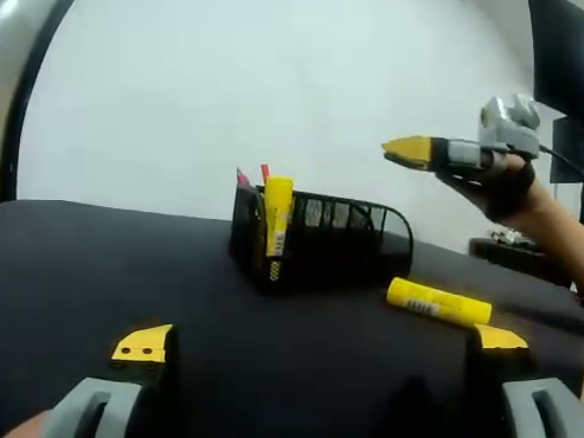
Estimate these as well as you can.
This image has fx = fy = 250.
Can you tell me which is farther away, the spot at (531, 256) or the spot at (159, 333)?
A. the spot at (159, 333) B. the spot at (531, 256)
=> B
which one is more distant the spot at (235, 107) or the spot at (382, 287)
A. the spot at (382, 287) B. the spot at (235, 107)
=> B
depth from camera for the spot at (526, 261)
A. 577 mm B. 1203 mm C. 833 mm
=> C
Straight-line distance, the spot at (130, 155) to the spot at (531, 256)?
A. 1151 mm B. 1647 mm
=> B
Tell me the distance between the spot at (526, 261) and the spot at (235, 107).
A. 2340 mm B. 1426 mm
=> B
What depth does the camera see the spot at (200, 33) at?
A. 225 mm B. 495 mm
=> B
